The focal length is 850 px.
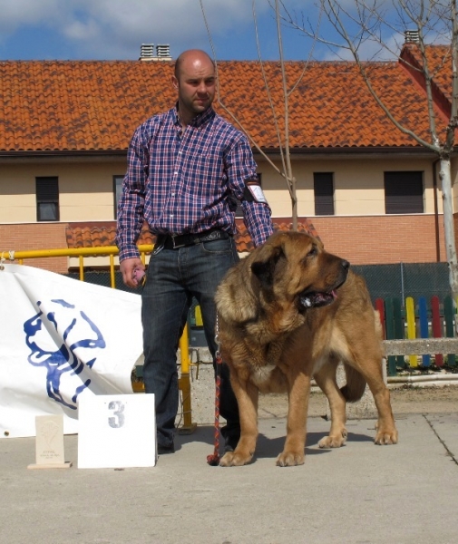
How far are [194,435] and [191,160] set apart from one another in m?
2.28

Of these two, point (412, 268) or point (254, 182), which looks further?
point (412, 268)

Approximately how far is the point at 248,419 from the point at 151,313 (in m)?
0.98

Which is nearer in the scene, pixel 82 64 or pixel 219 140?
pixel 219 140

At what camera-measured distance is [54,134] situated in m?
26.3

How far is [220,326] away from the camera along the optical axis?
5.27 m

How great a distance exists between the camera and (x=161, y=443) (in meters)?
5.74

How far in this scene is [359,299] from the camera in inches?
236

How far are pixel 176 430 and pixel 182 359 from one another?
1.87 ft

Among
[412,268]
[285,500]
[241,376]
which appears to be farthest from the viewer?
[412,268]

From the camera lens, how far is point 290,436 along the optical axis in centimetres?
520

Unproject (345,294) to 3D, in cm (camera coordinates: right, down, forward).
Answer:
(81, 15, 593)

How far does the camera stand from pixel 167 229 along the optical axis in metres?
5.51

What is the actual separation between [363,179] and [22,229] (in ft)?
35.5

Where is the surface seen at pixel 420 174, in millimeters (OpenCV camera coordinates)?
(6232, -3175, 27797)

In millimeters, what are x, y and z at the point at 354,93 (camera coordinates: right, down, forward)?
(4308, -6134, 29375)

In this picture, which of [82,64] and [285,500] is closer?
[285,500]

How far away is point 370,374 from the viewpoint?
5.99 m

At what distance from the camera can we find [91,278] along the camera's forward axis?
1466 cm

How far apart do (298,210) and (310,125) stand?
277cm

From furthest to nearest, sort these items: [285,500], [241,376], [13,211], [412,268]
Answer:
[13,211] → [412,268] → [241,376] → [285,500]

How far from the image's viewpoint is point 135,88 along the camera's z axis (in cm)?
2922

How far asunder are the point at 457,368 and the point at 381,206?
50.2 feet
